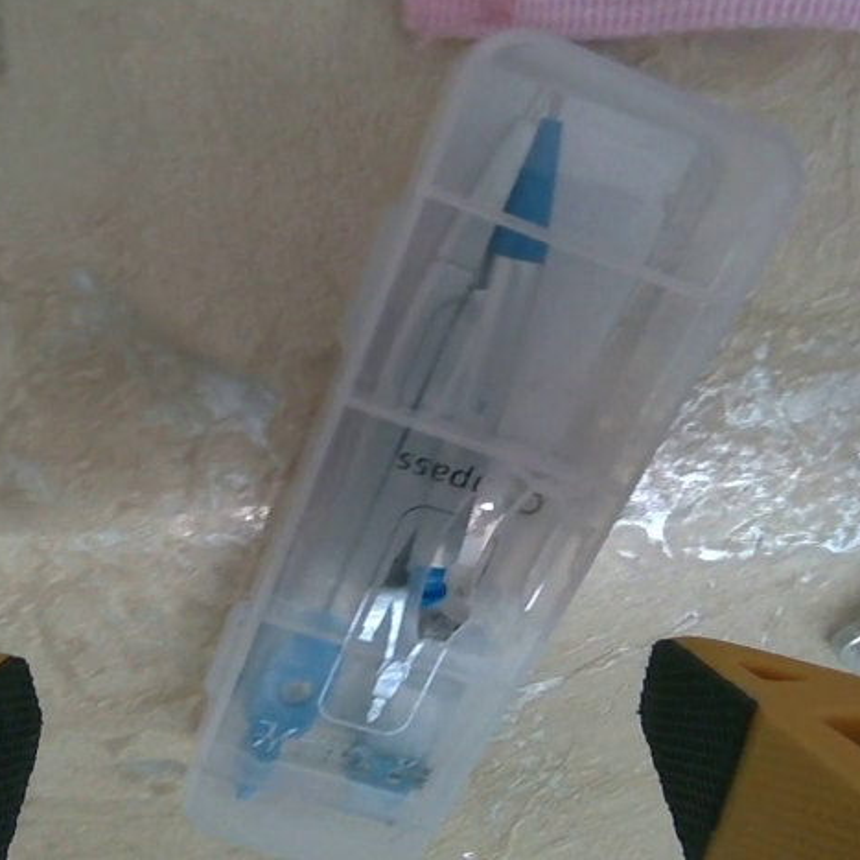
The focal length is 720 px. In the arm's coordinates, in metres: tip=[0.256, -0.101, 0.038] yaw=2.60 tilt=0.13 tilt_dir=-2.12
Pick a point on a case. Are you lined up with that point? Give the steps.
Case: pixel (501, 455)
Spot straight below the gripper: (331, 574)
Gap right in the picture ~ 0.026 m
Gap up in the picture ~ 0.021 m
Picture right, in the arm's axes = (cos(yaw), sin(yaw)) = (cos(2.60), sin(2.60)) = (-0.857, 0.516)
Picture up, in the arm's axes = (-sin(yaw), cos(yaw)) = (-0.516, -0.857)
Move = gap right * picture right + gap up * picture up = 0.026 * (-0.857, 0.516) + 0.021 * (-0.516, -0.857) = (-0.033, -0.005) m
Goal = tip + move = (0.256, -0.101) + (-0.033, -0.005) = (0.223, -0.106) m
Distance to move = sqrt((-0.033)**2 + (-0.005)**2) = 0.033 m
Lined up (within 0.02 m)? 0.033 >= 0.02, so no
